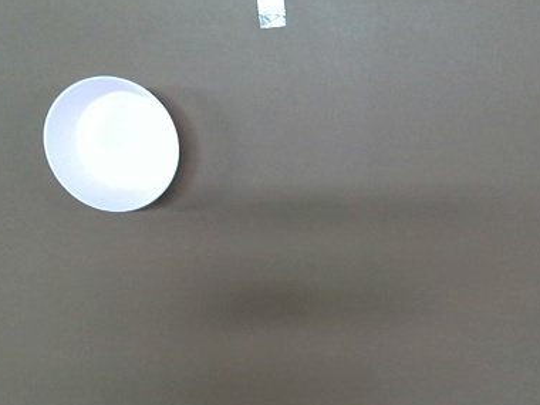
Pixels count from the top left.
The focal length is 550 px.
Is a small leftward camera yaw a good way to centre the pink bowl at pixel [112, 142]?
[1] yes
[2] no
1
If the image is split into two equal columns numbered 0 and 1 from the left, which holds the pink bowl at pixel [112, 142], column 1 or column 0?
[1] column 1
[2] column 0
2
